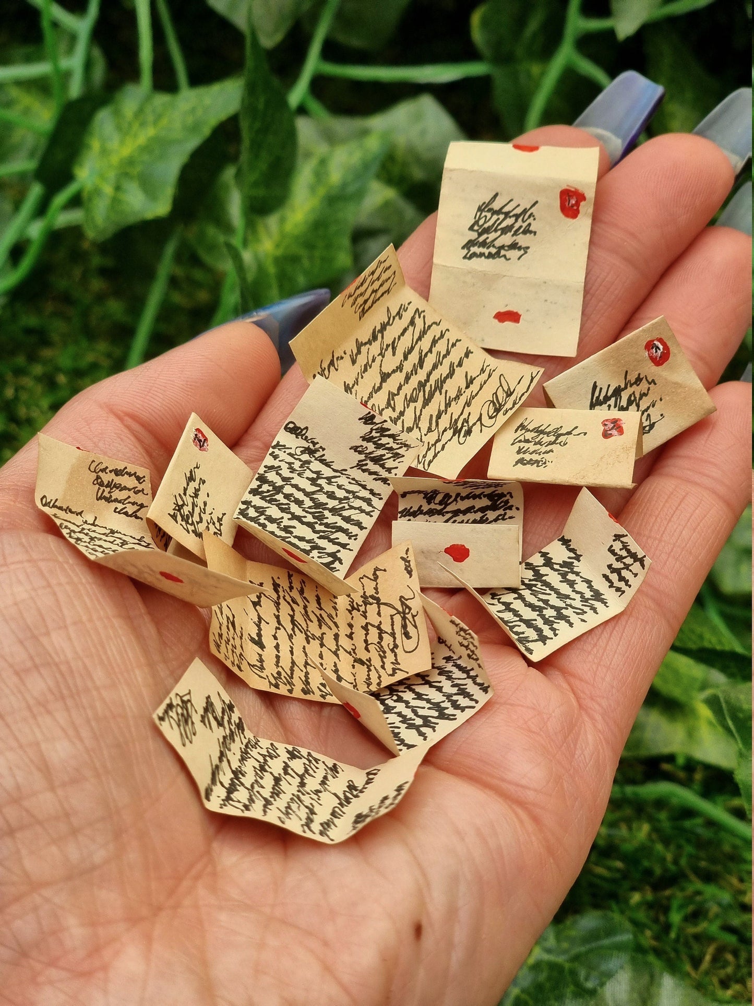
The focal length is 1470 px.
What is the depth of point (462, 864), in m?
0.136
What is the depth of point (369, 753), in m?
0.149
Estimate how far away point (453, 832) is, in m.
0.137
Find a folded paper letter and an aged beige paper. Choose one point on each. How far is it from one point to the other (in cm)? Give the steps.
Folded paper letter: pixel (413, 366), depth: about 16.8 cm
Aged beige paper: pixel (273, 769), depth: about 14.4 cm
Gap in the image plane: about 4.4 cm
Depth gap = 16.8 - 14.4 = 2.4 cm
Straight-line distance = sqrt(gap in the image plane^2 + depth gap^2) = sqrt(4.4^2 + 2.4^2) = 5.0 cm
